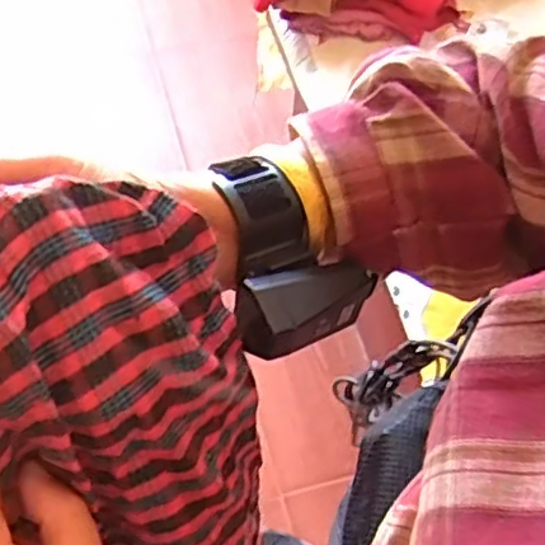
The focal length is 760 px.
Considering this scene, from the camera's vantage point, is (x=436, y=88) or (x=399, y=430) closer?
(x=436, y=88)

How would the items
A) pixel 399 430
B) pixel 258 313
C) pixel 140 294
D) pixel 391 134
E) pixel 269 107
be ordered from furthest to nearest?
pixel 269 107 → pixel 399 430 → pixel 391 134 → pixel 258 313 → pixel 140 294

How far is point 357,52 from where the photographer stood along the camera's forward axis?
1361mm

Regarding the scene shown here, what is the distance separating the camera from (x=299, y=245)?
36.6 centimetres

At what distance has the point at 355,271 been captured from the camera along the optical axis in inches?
14.49

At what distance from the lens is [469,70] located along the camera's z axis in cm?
39.0

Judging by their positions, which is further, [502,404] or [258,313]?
[258,313]

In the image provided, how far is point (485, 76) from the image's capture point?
0.367m

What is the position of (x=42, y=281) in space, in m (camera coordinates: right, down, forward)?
(-0.077, 0.003, 0.257)

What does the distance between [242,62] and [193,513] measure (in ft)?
5.962

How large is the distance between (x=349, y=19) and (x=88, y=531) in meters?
1.223

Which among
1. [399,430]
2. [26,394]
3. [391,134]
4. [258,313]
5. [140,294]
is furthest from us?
[399,430]

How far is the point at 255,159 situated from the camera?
36.6cm

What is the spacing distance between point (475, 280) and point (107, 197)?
19.8 cm

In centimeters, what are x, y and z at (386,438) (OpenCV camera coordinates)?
(6.9, 10.1, 46.2)

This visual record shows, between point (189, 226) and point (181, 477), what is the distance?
102 millimetres

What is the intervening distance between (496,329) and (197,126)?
5.455 feet

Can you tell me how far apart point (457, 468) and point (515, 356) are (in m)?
0.050

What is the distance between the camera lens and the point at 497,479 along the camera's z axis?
28.6 cm

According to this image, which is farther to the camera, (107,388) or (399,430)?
(399,430)

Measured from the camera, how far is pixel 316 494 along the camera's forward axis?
1.432 meters

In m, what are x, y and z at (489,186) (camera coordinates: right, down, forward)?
(0.103, -0.041, 0.363)

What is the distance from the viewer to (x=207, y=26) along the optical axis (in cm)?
204.6
